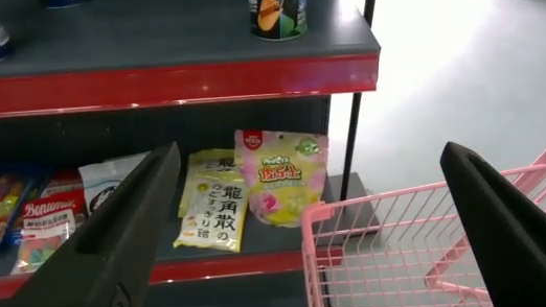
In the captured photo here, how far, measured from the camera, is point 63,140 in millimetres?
837

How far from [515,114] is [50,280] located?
2.112 metres

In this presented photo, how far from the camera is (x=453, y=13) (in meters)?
2.446

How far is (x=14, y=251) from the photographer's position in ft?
2.309

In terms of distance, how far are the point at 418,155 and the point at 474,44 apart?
3.594 feet

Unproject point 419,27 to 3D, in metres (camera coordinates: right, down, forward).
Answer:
(0.996, -0.851, 2.338)

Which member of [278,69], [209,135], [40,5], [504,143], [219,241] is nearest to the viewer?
[278,69]

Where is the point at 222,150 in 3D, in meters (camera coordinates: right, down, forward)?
(-0.125, -0.004, 0.860)

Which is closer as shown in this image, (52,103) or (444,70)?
(52,103)

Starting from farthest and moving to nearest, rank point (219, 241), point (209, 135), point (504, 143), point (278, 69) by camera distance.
point (504, 143)
point (209, 135)
point (219, 241)
point (278, 69)

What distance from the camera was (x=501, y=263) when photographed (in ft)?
0.292

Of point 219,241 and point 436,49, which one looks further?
point 436,49

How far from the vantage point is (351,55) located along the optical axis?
0.383 metres

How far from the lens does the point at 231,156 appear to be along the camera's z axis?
0.843m

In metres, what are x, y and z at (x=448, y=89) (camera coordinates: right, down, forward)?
(0.973, -0.355, 1.899)

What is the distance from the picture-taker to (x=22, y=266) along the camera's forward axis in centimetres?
67.8

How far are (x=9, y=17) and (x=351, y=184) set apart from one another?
1.171m

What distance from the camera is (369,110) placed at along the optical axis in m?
1.811

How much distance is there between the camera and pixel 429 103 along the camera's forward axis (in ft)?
5.995

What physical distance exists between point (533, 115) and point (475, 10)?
3.586 ft

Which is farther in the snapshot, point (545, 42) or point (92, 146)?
point (545, 42)

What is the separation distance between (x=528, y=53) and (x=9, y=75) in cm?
254.8

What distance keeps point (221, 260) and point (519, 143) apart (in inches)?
62.51
